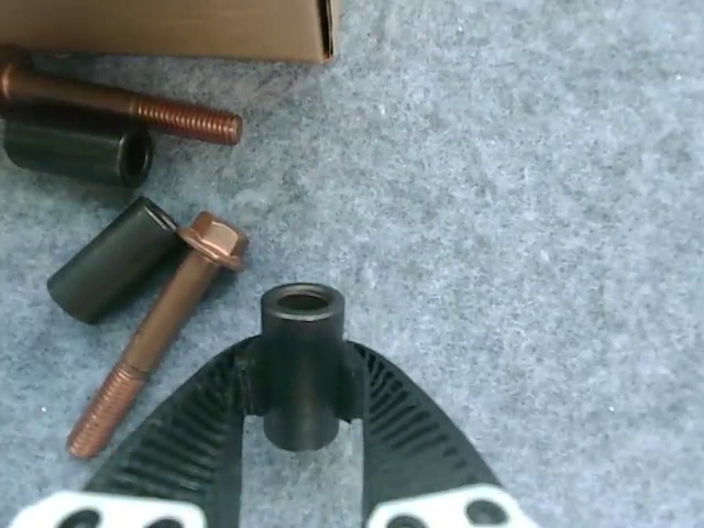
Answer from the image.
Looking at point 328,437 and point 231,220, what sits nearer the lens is point 328,437.
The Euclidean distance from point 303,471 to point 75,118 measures 11.7 centimeters.
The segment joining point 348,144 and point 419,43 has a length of 3.7 centimeters.
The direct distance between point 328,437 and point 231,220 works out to 6.8 centimeters.
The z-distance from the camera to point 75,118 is 13.8 centimeters.
